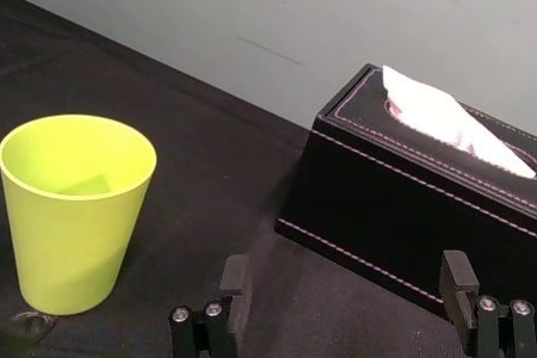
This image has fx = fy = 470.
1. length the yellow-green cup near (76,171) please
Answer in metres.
Around 0.094 m.
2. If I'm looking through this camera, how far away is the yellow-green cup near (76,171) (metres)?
Around 0.240 m.
